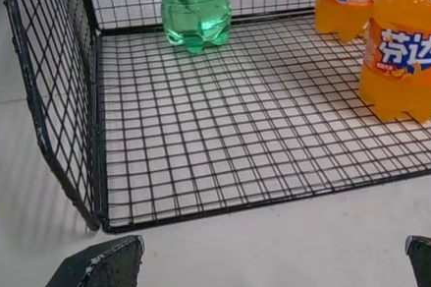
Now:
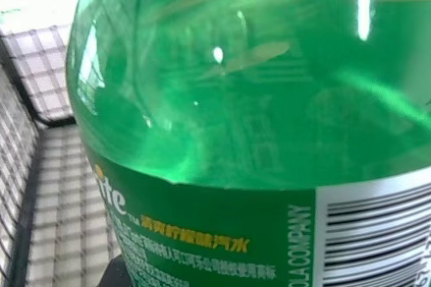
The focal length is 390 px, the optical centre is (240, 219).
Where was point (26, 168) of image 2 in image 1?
[89, 62]
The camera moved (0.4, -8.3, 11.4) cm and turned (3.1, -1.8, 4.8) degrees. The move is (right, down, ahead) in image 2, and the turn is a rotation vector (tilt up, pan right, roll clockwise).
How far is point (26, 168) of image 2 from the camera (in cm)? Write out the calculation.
Same point in image 1: (89, 62)
Lens distortion: small
Corrected for the turn = (89, 62) rotated by (-3.1, 1.8, -4.8) degrees = (94, 100)
Disparity in x = 94 - 26 = 68 px
Pixels from centre = 94 - 240 = -146 px
Depth = (focal length × move right - pixels from centre × move ahead) / disparity = (390 × 0.4 - (-146) × 11.4) / 68 = (156 - (-1664.4)) / 68 = 1820.4 / 68 = 26.8 cm
